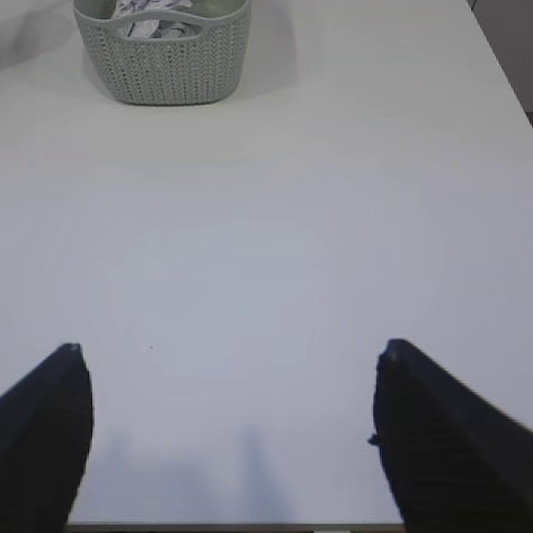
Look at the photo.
Operator: what move, relative to the hand itself, reaches the basket @ (194, 70)
(Unit: mm) Positive means left and down and forward.
Robot: (24, -9, 403)
